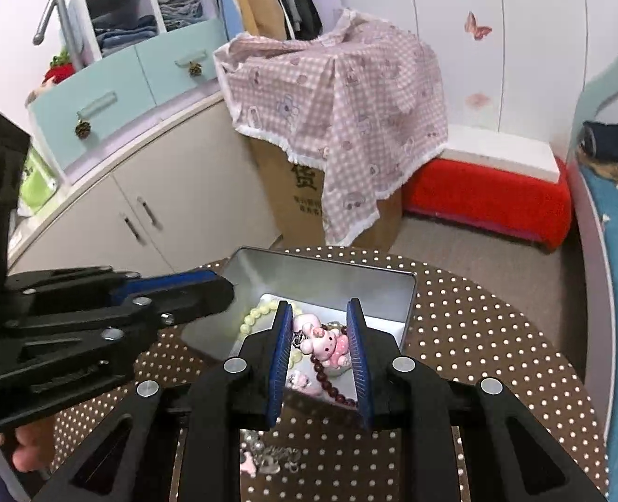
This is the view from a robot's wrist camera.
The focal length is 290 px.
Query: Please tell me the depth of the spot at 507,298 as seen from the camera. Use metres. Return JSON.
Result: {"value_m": 0.915}
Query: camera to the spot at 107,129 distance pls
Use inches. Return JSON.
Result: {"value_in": 25.8}
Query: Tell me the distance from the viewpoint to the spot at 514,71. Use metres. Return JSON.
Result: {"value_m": 0.829}
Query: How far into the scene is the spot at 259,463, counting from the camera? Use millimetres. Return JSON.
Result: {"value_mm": 164}
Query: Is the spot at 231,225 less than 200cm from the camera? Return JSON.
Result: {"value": true}
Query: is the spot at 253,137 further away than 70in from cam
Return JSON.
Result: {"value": false}
